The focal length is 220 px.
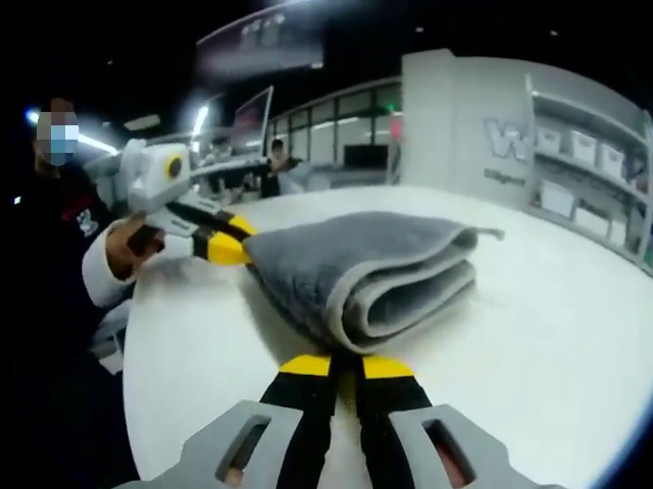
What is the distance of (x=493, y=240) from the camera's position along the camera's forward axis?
34.3 centimetres

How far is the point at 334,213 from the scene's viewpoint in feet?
1.536

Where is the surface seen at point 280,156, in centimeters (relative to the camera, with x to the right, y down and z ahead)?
(-83.7, -137.8, 274.9)

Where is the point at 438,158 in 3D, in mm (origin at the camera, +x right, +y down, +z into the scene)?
(1214, -1179, 2282)

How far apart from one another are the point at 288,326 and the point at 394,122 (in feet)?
9.598

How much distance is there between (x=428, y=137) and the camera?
2239 millimetres

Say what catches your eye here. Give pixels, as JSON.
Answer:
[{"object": "towel", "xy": [357, 270]}]

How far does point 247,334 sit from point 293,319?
0.038m

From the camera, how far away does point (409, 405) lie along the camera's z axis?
0.193 feet

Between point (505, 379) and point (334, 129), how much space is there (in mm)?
4593

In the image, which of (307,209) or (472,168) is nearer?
(307,209)

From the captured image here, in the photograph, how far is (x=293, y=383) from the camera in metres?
0.073

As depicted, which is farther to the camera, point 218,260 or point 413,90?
point 413,90

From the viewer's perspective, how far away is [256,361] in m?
0.121

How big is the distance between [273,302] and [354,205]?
41.9cm

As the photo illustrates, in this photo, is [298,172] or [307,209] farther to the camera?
[298,172]

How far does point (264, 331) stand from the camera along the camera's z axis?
147 mm

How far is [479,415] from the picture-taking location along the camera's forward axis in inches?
3.04
